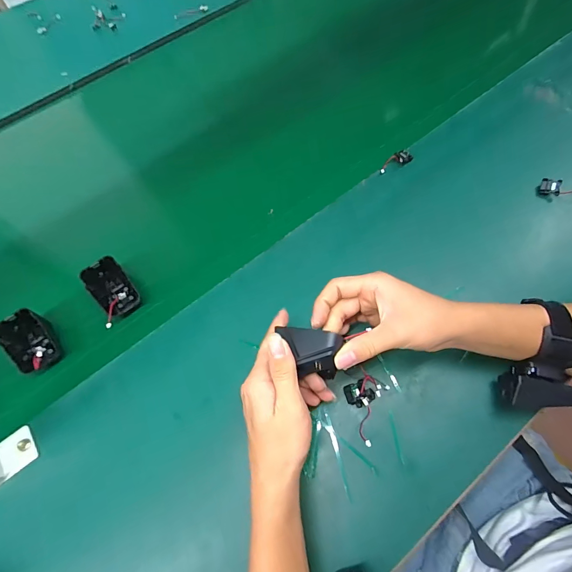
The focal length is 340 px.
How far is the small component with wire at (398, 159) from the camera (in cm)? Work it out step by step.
Edge pixels: (379, 170), (413, 156)
Physical size ≈ 5.5 cm
Size in the image = √((413 - 379)² + (170 - 156)²) = 37 px
Depth = focal length · physical size / size in the image = 340 · 5.5 / 37 = 50.5 cm
